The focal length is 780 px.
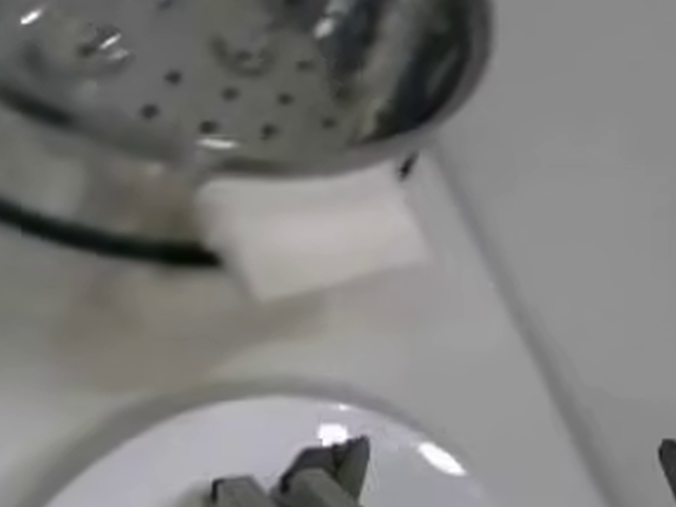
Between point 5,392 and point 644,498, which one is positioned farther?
point 644,498

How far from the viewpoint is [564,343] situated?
0.555 metres

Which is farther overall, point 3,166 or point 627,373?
point 627,373

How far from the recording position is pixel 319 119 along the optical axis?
1.280 feet

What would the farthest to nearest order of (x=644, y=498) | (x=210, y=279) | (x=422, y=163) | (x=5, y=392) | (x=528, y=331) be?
(x=422, y=163)
(x=528, y=331)
(x=644, y=498)
(x=5, y=392)
(x=210, y=279)

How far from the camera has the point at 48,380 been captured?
40.9 cm

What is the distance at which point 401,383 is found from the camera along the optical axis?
0.487 metres

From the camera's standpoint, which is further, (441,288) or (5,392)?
(441,288)

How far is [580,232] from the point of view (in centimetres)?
53.9

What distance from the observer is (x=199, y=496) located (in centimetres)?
39.3

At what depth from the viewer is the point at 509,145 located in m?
0.590

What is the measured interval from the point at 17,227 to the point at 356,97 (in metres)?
0.172

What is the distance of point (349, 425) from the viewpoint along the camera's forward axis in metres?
0.439

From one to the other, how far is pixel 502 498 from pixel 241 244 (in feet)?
0.910

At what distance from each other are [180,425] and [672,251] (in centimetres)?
31.1

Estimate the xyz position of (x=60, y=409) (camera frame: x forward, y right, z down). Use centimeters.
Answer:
(40.3, -13.1, 7.5)

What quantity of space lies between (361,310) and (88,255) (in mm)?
225

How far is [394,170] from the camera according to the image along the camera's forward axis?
11.69 inches

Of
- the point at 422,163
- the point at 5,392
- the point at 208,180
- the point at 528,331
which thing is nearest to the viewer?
the point at 208,180

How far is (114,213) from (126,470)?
0.147m

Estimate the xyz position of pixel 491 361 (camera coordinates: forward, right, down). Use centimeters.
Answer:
(52.6, 10.5, 7.4)

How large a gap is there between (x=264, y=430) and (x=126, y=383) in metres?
0.074

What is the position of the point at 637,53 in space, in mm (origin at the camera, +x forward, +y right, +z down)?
(485, 193, -130)
